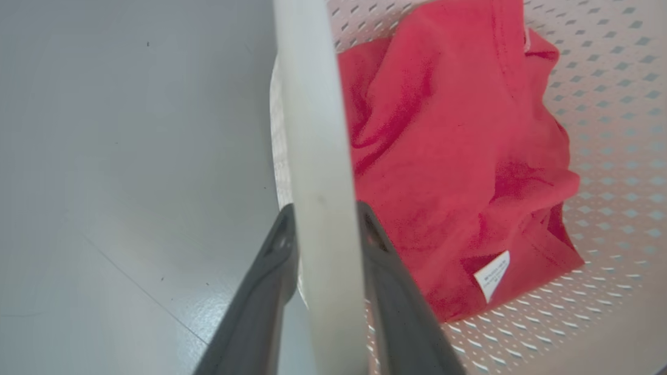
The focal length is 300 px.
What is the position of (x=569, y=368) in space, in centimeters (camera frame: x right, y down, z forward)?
(12.6, 9.7, 16.0)

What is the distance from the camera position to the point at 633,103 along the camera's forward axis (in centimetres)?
19.7

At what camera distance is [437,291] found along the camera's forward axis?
189mm

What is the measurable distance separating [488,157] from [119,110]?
0.233 metres

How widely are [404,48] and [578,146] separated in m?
0.180

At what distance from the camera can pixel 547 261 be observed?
0.221 meters

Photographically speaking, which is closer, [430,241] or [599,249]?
[430,241]

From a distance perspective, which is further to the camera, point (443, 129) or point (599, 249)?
point (599, 249)

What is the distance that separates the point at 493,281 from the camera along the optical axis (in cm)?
18.6

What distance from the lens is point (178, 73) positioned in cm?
20.2

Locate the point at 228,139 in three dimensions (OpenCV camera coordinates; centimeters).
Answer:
(-7.6, -3.4, 21.0)

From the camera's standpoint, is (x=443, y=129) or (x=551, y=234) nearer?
(x=443, y=129)

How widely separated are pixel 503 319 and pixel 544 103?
0.552 feet

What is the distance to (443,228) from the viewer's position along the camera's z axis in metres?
0.160

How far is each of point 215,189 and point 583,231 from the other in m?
0.291

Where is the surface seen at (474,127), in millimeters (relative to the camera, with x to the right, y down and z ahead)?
(76, -32, 159)

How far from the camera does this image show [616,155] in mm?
218

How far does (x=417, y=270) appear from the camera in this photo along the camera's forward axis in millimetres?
165

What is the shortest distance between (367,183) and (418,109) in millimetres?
49

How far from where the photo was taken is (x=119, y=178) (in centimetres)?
19.6

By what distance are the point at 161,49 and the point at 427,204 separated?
0.204 m
